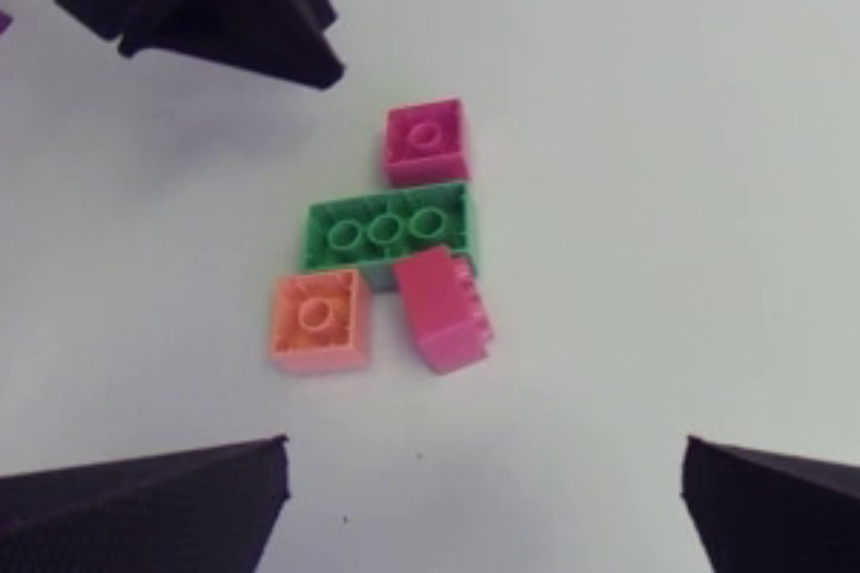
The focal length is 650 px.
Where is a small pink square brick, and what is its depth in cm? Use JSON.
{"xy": [425, 130], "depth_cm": 26.0}
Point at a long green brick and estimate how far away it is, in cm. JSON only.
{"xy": [368, 230], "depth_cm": 25.5}
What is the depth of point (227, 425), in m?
0.233
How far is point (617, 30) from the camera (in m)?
0.298
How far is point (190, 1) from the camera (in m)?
0.166
